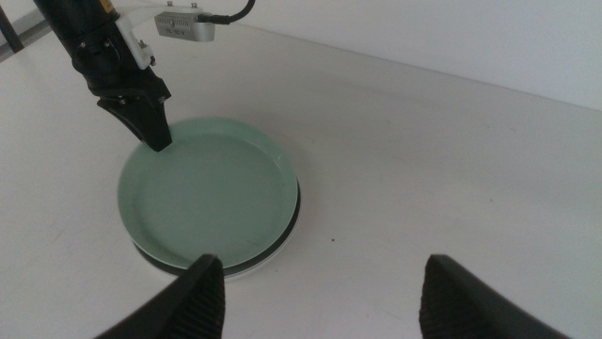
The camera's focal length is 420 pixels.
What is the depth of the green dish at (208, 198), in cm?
45.3
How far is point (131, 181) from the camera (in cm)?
47.9
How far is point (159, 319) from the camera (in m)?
0.08
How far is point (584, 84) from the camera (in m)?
0.56
